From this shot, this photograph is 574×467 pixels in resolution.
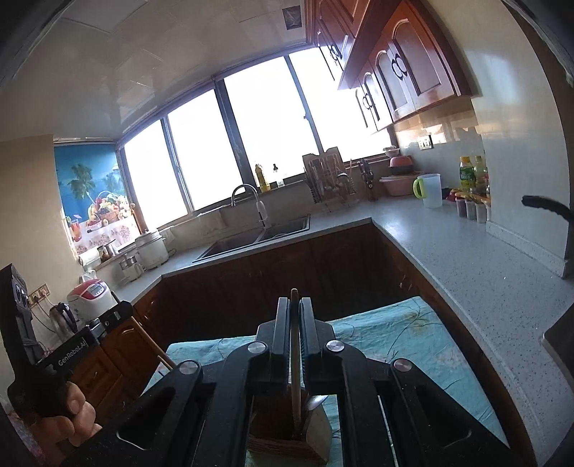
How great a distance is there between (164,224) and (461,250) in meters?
2.291

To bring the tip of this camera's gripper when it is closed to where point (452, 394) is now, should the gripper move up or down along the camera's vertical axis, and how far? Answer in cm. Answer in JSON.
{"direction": "down", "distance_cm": 20.7}

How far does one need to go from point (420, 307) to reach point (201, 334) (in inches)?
59.83

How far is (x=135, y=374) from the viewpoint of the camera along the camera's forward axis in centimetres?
85.2

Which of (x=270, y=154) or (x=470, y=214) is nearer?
(x=470, y=214)

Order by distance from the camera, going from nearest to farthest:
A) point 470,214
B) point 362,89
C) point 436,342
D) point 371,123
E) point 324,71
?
point 436,342
point 470,214
point 362,89
point 371,123
point 324,71

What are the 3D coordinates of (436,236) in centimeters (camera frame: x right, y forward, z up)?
(50.6, 65.1, 3.4)

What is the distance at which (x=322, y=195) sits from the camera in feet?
4.742

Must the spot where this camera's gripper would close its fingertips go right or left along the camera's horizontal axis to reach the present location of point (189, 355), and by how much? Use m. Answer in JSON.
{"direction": "left", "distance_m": 0.298}

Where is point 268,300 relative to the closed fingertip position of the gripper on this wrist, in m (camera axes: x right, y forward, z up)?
(-0.142, 1.198, -0.291)

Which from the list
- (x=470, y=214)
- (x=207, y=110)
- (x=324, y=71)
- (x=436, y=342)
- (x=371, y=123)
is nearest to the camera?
(x=436, y=342)

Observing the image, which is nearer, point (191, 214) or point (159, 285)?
point (159, 285)

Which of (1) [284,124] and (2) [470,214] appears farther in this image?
(1) [284,124]

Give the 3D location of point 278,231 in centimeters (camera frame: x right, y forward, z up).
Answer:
(-8.6, 142.6, 10.0)

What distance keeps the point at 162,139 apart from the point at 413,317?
236.7 centimetres

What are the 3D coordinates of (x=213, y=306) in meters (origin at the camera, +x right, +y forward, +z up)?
(-0.522, 1.383, -0.399)

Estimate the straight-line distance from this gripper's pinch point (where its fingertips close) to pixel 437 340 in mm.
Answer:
403

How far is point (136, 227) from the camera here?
1.942 m

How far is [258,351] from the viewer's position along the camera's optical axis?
7.4 centimetres

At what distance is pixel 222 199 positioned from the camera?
187.5 centimetres

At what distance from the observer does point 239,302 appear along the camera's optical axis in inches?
53.31

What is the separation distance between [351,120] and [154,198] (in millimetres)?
2028

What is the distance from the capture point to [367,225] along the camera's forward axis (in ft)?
3.630

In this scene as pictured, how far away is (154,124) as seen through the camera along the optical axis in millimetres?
1678

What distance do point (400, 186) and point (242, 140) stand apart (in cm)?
131.6

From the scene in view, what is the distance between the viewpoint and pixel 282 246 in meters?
1.204

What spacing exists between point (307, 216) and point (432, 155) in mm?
968
